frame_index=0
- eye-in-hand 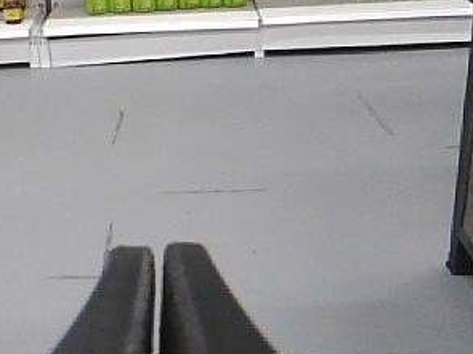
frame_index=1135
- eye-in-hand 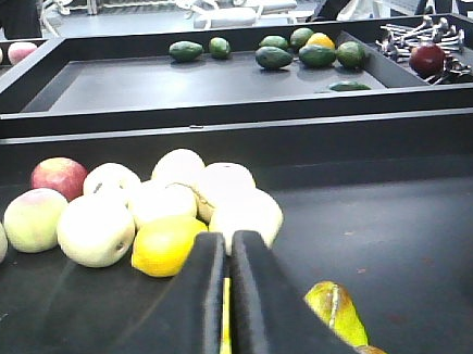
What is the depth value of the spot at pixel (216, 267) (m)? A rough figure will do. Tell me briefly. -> About 0.1 m from the camera.
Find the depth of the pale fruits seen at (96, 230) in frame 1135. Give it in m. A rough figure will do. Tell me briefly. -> Estimated at 0.6 m.
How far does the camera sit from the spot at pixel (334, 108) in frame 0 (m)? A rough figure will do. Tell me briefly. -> It's about 2.7 m away.
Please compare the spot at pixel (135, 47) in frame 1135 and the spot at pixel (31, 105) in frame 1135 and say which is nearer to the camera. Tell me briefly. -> The spot at pixel (31, 105) in frame 1135 is the nearer one.
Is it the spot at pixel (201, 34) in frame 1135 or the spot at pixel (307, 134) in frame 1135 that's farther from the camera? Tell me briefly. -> The spot at pixel (201, 34) in frame 1135 lies farther out.
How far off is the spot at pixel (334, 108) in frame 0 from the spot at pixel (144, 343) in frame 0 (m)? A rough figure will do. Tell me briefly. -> It comes to 2.6 m.
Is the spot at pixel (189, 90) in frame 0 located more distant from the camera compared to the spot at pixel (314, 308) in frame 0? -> yes
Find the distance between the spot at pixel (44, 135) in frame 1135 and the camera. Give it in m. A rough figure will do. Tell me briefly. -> The depth is 0.9 m.
